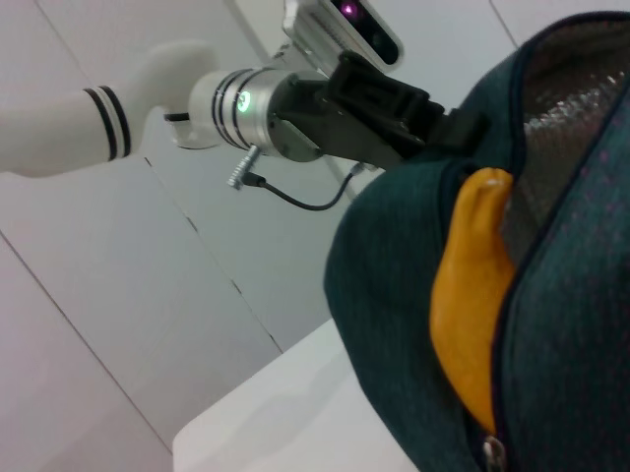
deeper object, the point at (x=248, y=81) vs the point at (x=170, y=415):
The point at (x=170, y=415)
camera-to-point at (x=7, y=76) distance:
1.38 m
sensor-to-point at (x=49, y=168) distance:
0.46 m
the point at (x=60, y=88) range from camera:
1.40 m
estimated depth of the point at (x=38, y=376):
1.45 m
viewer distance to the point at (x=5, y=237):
1.41 m
